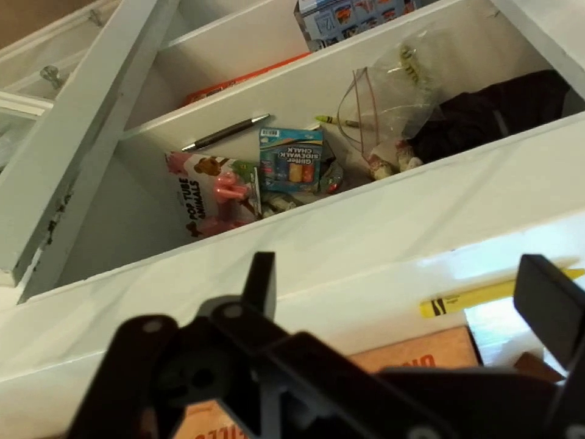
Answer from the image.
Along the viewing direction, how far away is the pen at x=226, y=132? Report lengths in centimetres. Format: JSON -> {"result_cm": 62.1}
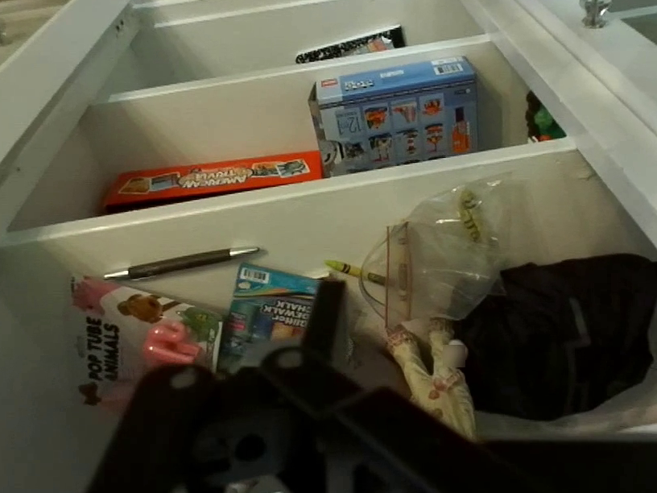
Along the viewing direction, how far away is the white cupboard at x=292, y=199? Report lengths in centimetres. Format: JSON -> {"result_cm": 51.2}
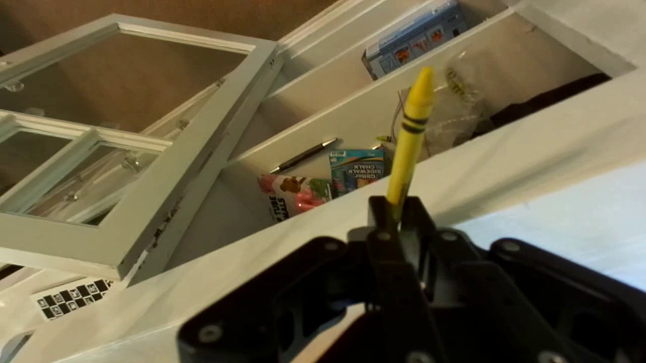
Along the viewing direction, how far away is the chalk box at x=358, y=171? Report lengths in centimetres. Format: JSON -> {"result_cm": 59.6}
